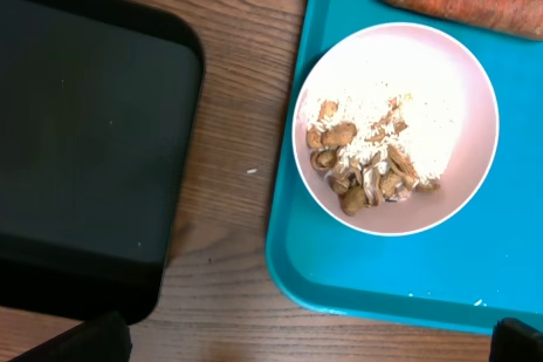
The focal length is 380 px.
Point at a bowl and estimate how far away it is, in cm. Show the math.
Location: (407, 48)
Endpoints: (395, 24), (395, 236)
Size in pixels = 236 - 24 = 212 px
True size ≈ 12.0 cm
Depth = focal length · true size / size in pixels = 380 · 12.0 / 212 = 21.5 cm
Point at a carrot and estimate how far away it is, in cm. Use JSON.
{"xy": [533, 14], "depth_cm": 22.9}
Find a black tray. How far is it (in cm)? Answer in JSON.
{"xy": [69, 66], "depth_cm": 23.2}
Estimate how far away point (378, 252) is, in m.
0.277
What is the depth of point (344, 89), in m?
0.232
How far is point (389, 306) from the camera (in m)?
0.280
